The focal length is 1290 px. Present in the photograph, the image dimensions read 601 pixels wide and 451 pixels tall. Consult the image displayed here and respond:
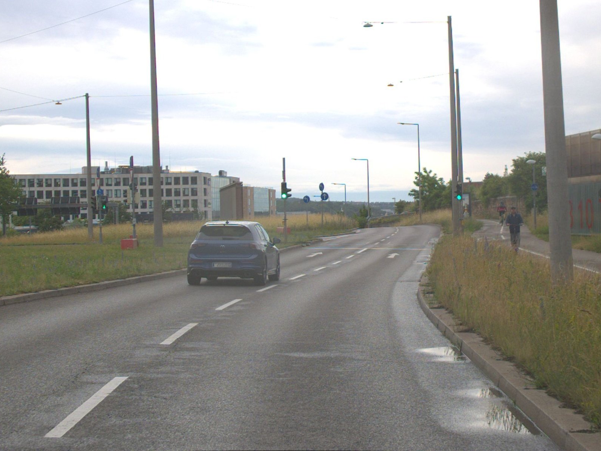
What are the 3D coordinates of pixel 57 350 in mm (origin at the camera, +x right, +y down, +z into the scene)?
(-2538, 1302, 13421)

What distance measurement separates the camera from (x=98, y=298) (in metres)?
21.1

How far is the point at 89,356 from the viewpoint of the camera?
1273 centimetres

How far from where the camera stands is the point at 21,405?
963cm

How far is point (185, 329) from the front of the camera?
51.5 ft

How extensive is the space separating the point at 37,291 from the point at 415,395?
12.9 metres

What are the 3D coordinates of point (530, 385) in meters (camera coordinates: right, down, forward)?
(1.80, 1.24, 10.08)

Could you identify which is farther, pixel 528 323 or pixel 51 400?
pixel 528 323

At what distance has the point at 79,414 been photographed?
9.23 m

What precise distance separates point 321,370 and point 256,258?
1567 cm

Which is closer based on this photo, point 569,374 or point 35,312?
point 569,374

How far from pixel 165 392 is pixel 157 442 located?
224cm

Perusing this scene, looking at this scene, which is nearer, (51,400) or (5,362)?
(51,400)

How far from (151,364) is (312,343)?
2.73 m

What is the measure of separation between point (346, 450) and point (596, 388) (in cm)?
197

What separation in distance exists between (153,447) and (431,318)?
10.0 meters

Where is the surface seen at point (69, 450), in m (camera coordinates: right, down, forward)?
(-1.42, 1.37, 7.89)

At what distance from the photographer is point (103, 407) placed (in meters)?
9.51

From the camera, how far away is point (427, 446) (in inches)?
323

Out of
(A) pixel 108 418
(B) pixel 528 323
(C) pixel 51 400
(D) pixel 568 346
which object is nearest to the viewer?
(A) pixel 108 418

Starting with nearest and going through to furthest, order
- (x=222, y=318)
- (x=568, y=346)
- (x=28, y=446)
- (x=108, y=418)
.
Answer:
(x=28, y=446) < (x=108, y=418) < (x=568, y=346) < (x=222, y=318)

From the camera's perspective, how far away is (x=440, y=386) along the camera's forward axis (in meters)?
10.9

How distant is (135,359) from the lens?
12.5 metres
